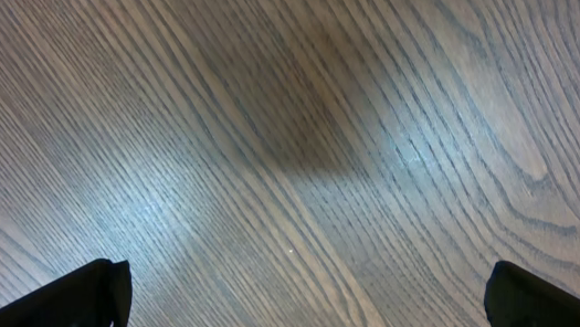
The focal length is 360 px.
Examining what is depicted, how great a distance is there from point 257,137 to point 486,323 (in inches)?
7.28

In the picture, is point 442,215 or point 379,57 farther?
point 442,215

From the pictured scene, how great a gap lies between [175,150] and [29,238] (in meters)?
0.12

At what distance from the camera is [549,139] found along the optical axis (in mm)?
192

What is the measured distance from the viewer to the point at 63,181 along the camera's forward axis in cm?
21.7

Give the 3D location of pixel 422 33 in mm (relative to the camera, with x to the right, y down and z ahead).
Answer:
(68, -67, 182)

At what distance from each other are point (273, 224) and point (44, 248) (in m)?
0.15

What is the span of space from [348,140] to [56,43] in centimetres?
16.9

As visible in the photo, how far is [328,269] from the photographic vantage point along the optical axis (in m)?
0.22

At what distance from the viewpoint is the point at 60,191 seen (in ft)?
0.72

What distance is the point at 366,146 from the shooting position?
0.655 ft

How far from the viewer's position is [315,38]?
18.5 cm

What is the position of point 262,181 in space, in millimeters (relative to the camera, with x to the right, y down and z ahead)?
(-16, 10, 209)

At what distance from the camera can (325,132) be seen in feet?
0.65

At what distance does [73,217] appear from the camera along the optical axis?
223 mm

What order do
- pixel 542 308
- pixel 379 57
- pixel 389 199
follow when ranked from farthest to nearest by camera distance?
1. pixel 389 199
2. pixel 379 57
3. pixel 542 308

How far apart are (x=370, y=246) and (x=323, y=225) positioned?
1.25 inches

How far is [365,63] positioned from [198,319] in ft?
0.63

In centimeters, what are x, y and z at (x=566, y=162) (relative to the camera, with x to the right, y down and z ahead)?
(15.3, 0.0, 19.5)

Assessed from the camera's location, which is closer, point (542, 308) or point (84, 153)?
point (542, 308)

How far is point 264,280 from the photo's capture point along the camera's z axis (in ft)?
0.74

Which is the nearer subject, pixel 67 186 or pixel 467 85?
pixel 467 85

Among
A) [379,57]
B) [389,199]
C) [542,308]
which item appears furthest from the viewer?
[389,199]
